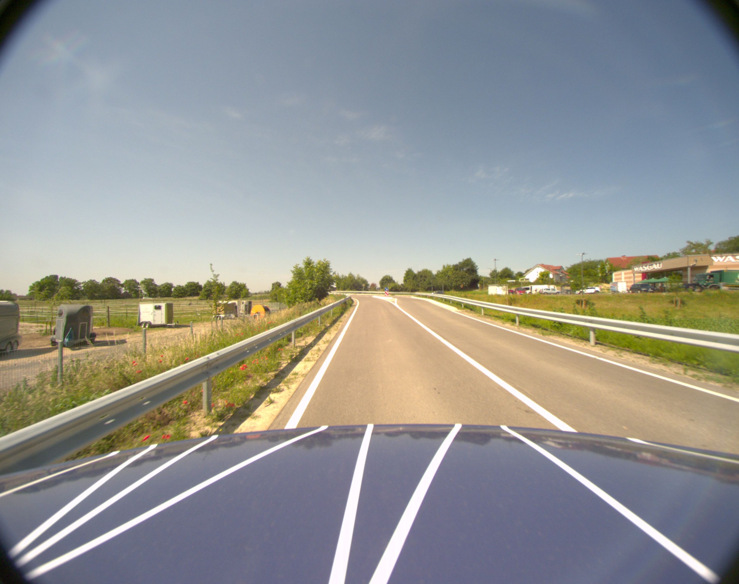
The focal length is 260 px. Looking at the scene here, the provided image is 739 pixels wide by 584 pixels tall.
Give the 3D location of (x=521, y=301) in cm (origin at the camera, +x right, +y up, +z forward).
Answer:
(2483, -107, 4279)

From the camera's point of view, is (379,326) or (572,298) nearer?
(379,326)

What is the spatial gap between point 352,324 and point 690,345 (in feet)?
33.7

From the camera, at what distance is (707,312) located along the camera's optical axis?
32.8 metres

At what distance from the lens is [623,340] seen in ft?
22.8

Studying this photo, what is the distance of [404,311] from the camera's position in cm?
1759

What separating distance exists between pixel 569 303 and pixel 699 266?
1190 inches

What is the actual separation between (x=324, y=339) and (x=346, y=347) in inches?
66.0

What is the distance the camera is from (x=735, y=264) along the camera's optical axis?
145ft

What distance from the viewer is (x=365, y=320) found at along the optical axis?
13823mm

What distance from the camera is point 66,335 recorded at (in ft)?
51.0

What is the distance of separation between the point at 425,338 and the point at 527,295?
42566 mm

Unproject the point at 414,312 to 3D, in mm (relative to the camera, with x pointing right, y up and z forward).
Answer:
(2844, -1169, 16741)

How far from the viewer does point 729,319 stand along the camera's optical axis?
27.8 meters

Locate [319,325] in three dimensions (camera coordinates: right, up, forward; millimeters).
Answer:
(-2220, -1314, 11196)

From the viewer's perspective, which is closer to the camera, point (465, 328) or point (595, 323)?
point (595, 323)

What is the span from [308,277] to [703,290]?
5513 cm

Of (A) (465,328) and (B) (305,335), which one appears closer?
(B) (305,335)

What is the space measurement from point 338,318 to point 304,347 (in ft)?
22.8

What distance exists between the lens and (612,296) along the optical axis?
130 feet

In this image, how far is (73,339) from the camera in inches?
601

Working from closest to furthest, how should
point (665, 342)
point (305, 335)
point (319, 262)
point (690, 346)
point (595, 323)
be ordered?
point (690, 346) < point (665, 342) < point (595, 323) < point (305, 335) < point (319, 262)

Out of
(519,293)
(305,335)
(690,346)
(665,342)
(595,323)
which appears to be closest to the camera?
(690,346)
